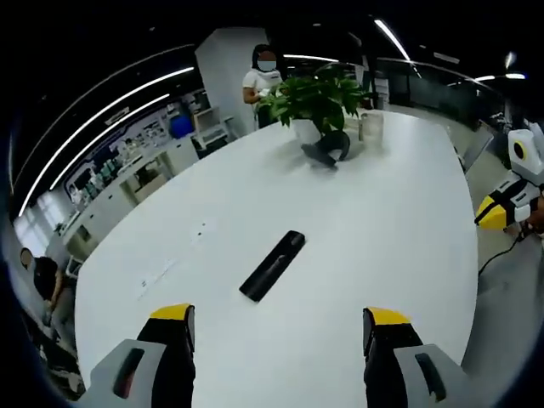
Plotting raw top-origin pixel (x, y) centers on a standard y-up chart, which point sits nearer the chart's bottom, the black remote or the potted plant? Format: JSON
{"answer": "the potted plant"}

With one ping from a sonar on the camera, would it pick up the echo off the black remote before the one off the potted plant? Format: JSON
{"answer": "yes"}

